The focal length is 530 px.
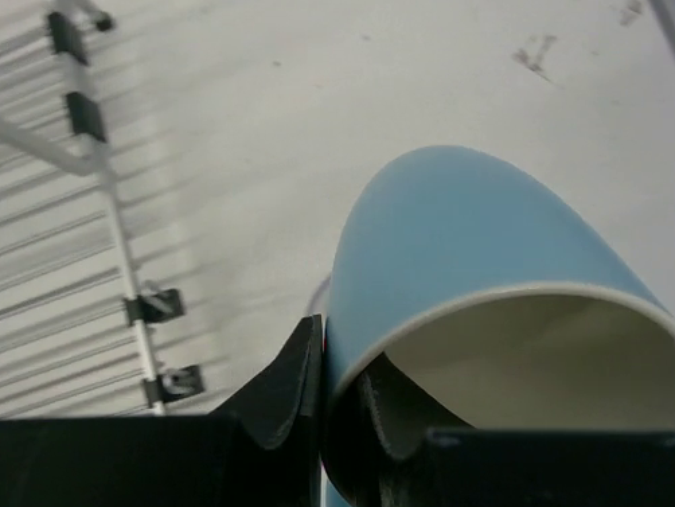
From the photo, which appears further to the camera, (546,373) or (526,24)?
(526,24)

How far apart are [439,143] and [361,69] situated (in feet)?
0.291

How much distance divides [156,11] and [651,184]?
42.6cm

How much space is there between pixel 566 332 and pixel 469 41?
33.2 centimetres

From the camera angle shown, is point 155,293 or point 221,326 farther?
point 221,326

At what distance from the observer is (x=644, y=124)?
0.386 metres

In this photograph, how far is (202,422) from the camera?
3.6cm

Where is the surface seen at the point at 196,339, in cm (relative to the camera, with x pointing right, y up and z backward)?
(-10.8, -6.6, -40.7)

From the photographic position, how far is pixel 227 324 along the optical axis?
0.406 meters

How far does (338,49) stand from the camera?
0.431 metres

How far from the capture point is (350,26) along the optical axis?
43.2 centimetres

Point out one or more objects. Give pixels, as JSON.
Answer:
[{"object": "light blue cup", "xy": [491, 234]}]

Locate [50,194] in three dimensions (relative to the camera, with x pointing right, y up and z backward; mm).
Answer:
(-242, 50, -445)

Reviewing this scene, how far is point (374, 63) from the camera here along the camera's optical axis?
1.390 feet

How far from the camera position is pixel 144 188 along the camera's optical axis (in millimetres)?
434

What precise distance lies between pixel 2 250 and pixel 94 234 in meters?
0.085

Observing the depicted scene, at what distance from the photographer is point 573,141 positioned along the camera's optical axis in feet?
1.284

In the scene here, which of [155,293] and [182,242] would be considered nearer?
[155,293]
